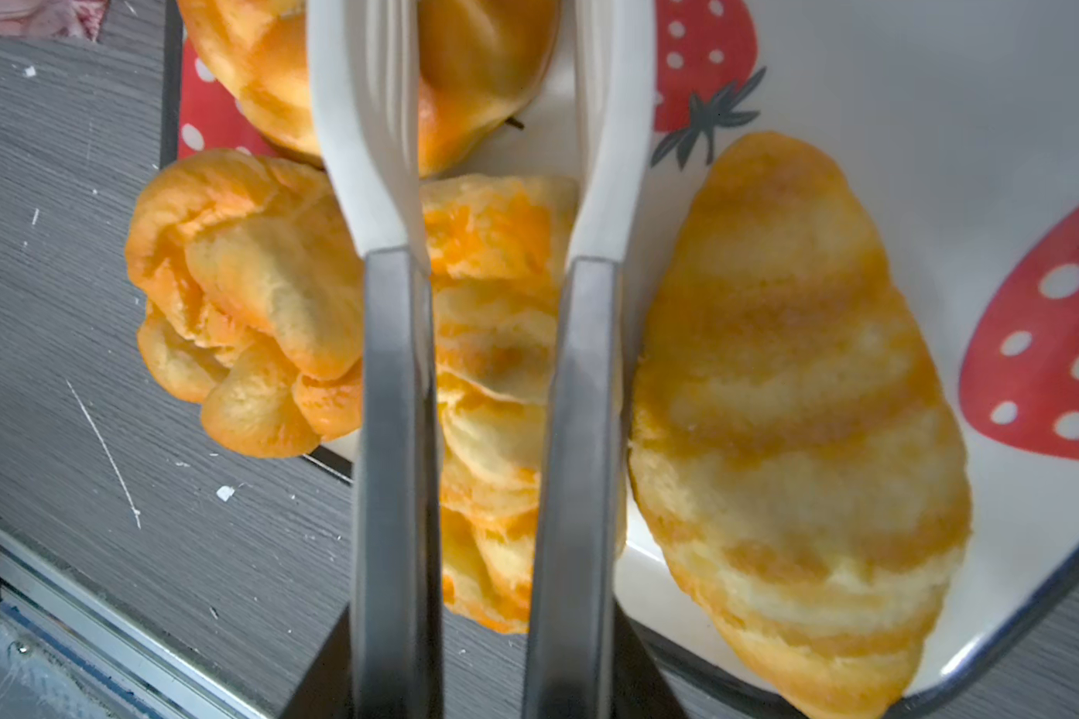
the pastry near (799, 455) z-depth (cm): 9.9
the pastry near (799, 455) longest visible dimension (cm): 11.4
